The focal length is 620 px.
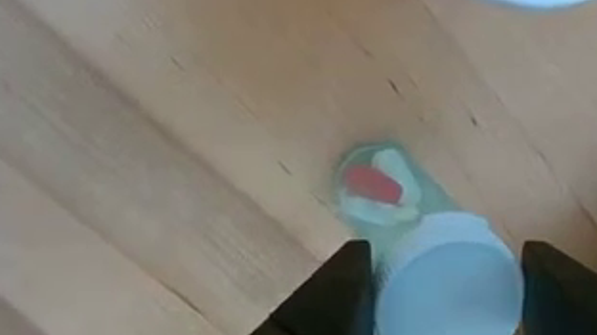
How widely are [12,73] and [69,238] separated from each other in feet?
0.131

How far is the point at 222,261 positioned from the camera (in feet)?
0.528

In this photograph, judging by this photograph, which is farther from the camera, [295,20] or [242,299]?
[242,299]

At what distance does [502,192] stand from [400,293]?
75 mm

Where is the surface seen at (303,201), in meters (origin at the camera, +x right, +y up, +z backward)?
(0.002, -0.009, -0.157)

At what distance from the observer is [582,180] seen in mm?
162

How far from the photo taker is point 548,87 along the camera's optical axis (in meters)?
0.152

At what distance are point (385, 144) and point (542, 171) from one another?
4.5 cm

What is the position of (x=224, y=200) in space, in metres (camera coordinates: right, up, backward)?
(-0.017, -0.008, -0.156)

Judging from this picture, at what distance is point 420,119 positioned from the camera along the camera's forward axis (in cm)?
15.3

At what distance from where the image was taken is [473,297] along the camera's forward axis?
9.9cm

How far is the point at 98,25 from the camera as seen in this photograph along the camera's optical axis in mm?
141

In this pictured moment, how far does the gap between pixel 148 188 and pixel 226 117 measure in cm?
2.5

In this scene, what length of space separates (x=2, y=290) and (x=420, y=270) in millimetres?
109

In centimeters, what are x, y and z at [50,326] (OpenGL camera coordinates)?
(-6.0, -3.9, -16.3)

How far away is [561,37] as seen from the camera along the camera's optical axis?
148 millimetres

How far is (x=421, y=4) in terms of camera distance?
0.144 m

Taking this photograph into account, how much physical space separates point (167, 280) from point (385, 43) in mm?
80

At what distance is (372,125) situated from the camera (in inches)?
6.00
